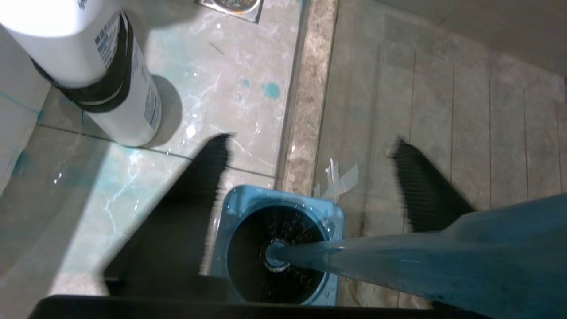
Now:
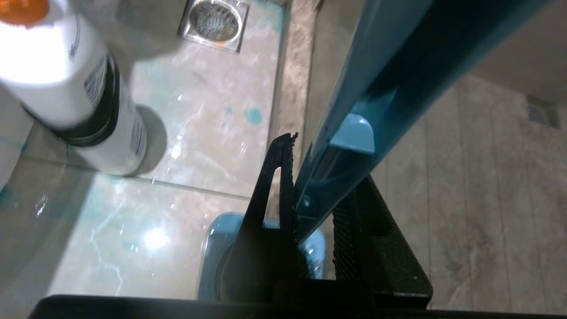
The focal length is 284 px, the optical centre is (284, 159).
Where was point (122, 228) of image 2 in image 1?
[137, 199]
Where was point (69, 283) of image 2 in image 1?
[85, 251]
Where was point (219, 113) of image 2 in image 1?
[235, 85]
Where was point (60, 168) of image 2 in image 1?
[75, 136]
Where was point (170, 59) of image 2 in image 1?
[187, 27]
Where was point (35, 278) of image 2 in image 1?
[52, 244]
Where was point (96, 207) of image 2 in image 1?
[111, 176]
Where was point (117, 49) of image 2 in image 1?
[133, 15]
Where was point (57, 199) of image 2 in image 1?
[73, 167]
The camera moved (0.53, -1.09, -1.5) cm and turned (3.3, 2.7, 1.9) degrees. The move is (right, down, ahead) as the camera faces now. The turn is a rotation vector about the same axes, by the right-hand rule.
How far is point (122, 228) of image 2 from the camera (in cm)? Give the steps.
Same point in image 1: (137, 199)
Lens distortion: small
With the camera's turn undone = (137, 199) rotated by (-3.3, -2.7, -1.9) degrees = (120, 222)
Shift in y = 222 − 228 = -6 px, too small to triangulate
Depth ≈ 34.5 cm
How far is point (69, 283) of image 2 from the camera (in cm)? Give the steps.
Same point in image 1: (85, 251)
Lens distortion: small
With the camera's turn undone = (85, 251) rotated by (-3.3, -2.7, -1.9) degrees = (63, 280)
Shift in x = 63 − 69 = -6 px, too small to triangulate
Depth ≈ 31.2 cm
